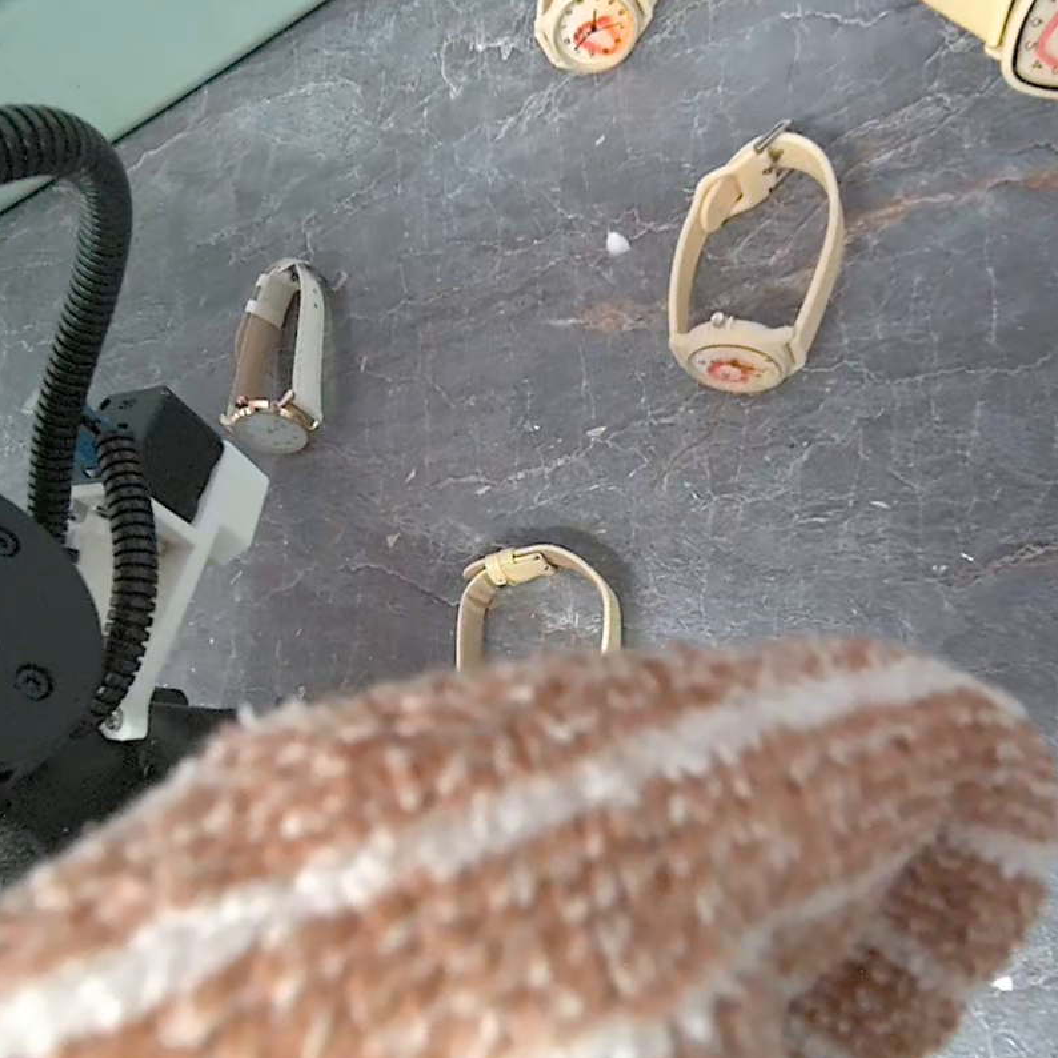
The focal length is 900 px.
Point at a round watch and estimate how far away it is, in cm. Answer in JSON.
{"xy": [730, 353], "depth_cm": 27.0}
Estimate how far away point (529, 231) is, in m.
0.34
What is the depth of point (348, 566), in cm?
35.4
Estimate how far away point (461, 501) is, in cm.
33.5
